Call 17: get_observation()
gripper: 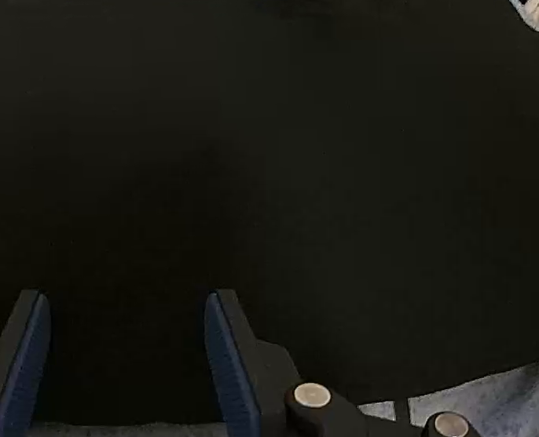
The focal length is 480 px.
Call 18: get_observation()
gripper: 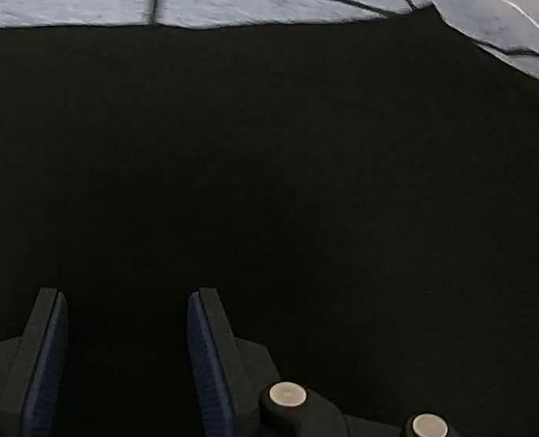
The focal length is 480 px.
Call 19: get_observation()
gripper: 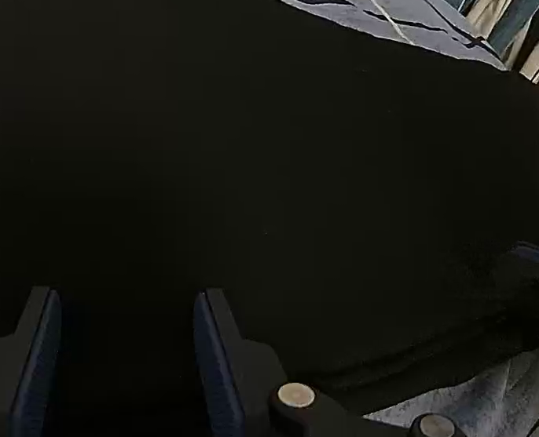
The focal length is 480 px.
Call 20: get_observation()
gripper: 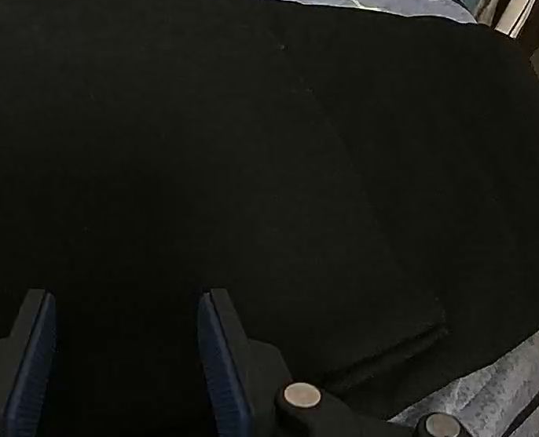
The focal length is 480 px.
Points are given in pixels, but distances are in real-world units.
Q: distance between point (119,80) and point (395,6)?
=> Approximately 24.9cm.
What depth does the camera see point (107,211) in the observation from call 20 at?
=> That's 13.6cm.
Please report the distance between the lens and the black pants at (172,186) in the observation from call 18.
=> I'd say 15.0cm.
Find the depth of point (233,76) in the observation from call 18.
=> It's about 18.9cm away.
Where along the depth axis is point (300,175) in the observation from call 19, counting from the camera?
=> Approximately 17.7cm.
